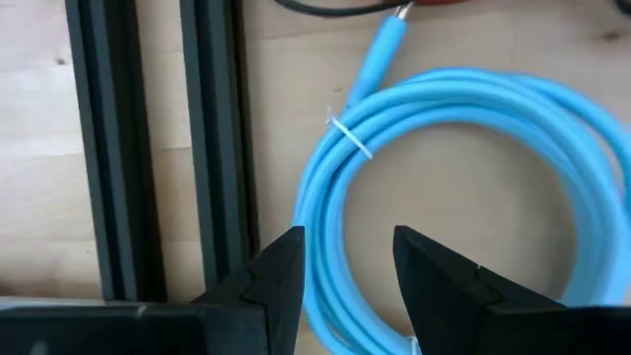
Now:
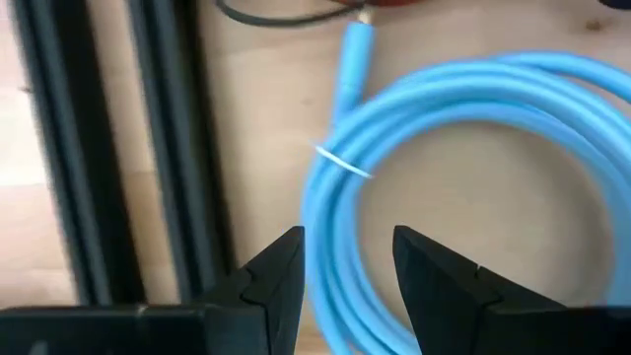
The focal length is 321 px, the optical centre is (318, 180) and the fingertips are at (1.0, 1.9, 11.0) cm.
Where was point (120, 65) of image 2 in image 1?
[166, 45]
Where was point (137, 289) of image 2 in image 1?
[158, 264]
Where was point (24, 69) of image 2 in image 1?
[67, 42]
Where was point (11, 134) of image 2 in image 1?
[45, 106]
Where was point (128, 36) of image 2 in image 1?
[179, 18]
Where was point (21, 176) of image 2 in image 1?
[51, 146]
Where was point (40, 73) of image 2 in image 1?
[85, 48]
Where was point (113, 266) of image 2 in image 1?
[139, 240]
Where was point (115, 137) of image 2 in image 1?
[152, 115]
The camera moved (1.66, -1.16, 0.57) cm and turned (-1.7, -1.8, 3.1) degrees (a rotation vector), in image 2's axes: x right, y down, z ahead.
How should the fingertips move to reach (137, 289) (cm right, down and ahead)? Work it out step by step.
Same point in image 1: (158, 264)
Lens distortion: small
Without the rotation = (158, 264) rotated by (1.7, 1.8, -3.1) degrees = (176, 261)
Shift in x = 176 - 137 = 39 px
Pixels from centre = 176 - 318 = -142 px
Depth = (focal length * move right - pixels from centre * move ahead) / shift = (321 * 1.66 - (-142) * 0.57) / 39 = (532.86 - (-80.94)) / 39 = 613.8 / 39 = 15.7 cm
Right of the camera: about -9.0 cm
Down from the camera: about 5.4 cm
Offset = (right, down, depth) - fingertips = (-9.0, 5.4, 15.7) - (1.0, 1.9, 11.0) = (-10.0, 3.5, 4.7) cm
Would the fingertips close on that exact spot? no
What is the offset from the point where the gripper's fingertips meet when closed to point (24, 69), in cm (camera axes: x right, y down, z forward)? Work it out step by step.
Same point in image 1: (67, 42)
Lens distortion: small
Without the rotation = (67, 42) rotated by (1.7, 1.8, -3.1) degrees = (73, 47)
Shift in x = 73 - 24 = 49 px
Pixels from centre = 73 - 318 = -245 px
Depth = (focal length * move right - pixels from centre * move ahead) / shift = (321 * 1.66 - (-245) * 0.57) / 49 = (532.86 - (-139.65)) / 49 = 672.51 / 49 = 13.7 cm
Right of the camera: about -12.7 cm
Down from the camera: about -4.8 cm
Offset = (right, down, depth) - fingertips = (-12.7, -4.8, 13.7) - (1.0, 1.9, 11.0) = (-13.7, -6.7, 2.7) cm
Would the fingertips close on that exact spot? no
